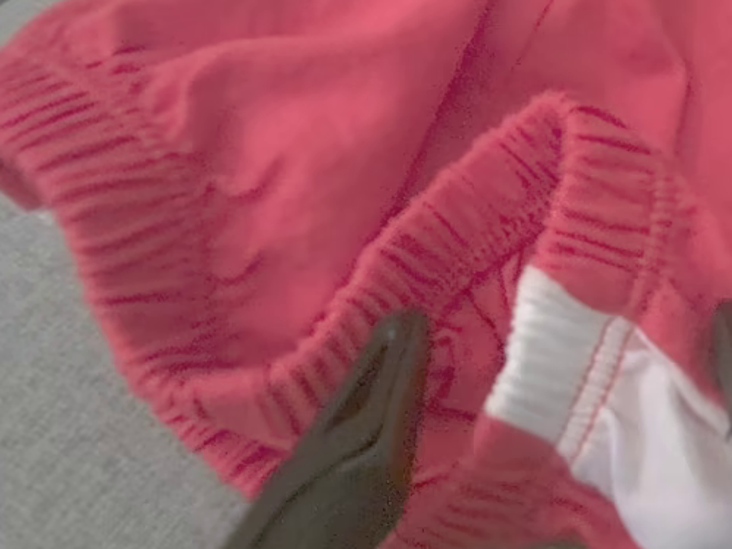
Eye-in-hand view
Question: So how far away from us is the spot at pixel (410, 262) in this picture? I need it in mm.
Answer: 107 millimetres.

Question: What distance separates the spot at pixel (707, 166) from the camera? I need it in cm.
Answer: 11.8 centimetres.

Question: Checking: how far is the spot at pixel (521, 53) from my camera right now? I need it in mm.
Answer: 121 millimetres.

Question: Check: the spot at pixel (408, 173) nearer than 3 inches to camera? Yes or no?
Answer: No.

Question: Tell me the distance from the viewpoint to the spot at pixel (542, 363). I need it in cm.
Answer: 9.3 centimetres.

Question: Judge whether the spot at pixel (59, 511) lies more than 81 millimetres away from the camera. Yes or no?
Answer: Yes.

